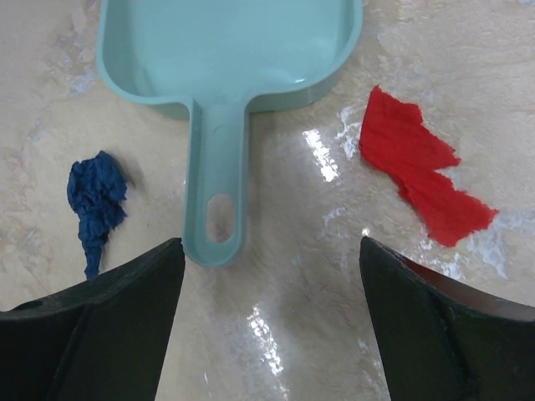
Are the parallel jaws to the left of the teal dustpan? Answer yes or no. No.
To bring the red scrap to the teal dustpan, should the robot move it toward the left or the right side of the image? Left.
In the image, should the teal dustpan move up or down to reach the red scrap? Down.
